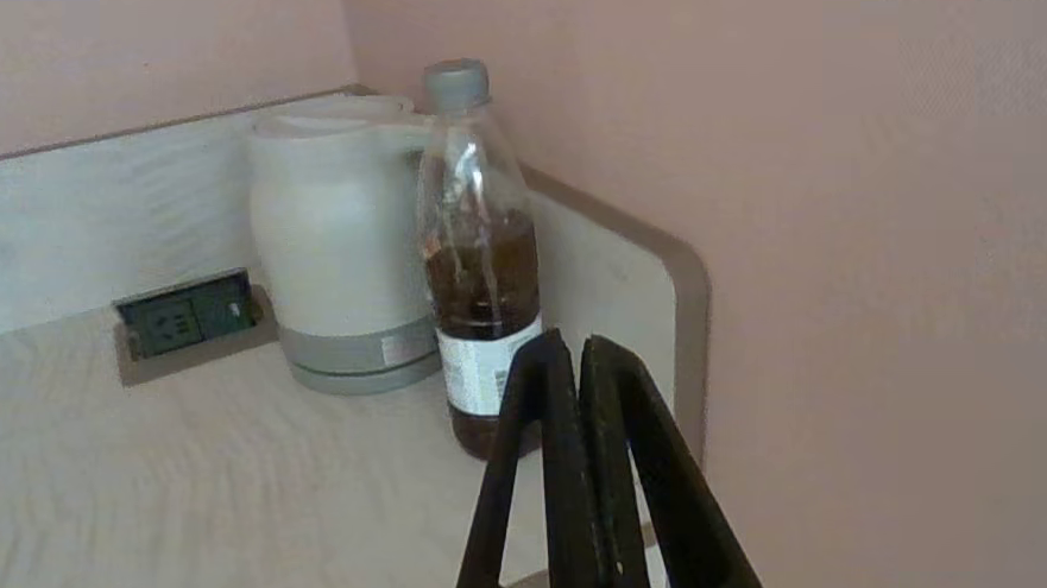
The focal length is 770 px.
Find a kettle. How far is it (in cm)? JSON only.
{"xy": [335, 145], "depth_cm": 47.3}
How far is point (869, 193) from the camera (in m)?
0.27
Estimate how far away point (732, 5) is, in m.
0.30
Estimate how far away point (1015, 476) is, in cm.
26.1
